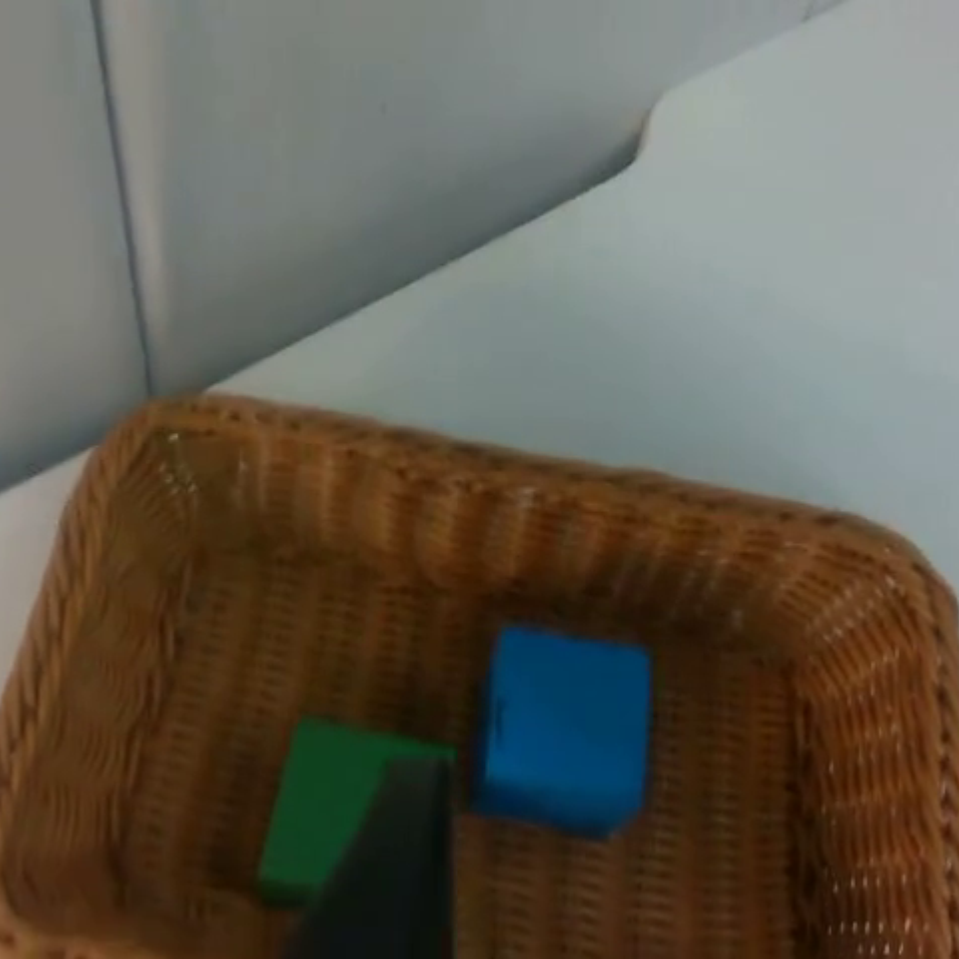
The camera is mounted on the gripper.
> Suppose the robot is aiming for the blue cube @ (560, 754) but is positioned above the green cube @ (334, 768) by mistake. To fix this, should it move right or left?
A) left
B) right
B
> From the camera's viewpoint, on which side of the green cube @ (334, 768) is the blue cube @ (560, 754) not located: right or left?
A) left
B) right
A
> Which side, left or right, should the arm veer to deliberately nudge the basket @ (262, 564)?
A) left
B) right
A
